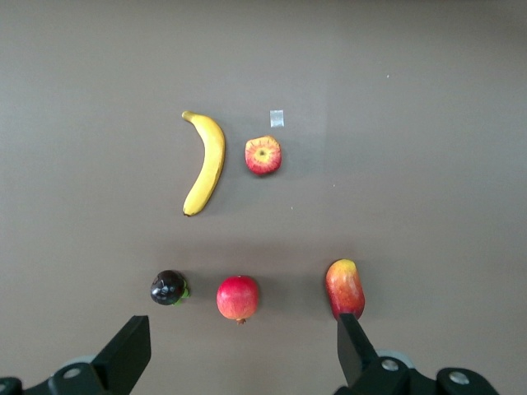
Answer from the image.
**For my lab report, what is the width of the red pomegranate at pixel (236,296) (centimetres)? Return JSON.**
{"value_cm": 7.3}

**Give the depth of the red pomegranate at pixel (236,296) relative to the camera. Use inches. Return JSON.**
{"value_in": 21.7}

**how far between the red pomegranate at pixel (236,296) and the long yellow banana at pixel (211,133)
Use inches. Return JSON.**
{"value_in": 11.3}

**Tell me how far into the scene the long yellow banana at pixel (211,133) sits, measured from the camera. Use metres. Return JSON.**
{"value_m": 0.563}

